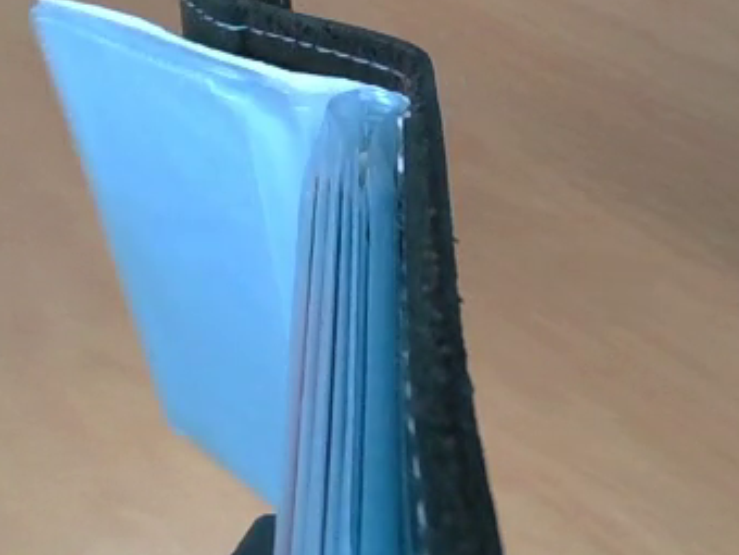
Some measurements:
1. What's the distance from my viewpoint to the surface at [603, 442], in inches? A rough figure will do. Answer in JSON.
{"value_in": 15}
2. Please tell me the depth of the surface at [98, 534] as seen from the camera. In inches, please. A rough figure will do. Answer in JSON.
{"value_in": 17}
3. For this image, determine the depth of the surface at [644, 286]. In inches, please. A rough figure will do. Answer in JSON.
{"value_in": 16}
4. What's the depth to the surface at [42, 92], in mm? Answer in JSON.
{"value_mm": 539}
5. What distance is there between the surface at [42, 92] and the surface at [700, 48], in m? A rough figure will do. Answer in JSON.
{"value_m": 0.39}
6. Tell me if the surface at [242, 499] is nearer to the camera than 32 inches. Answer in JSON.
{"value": true}
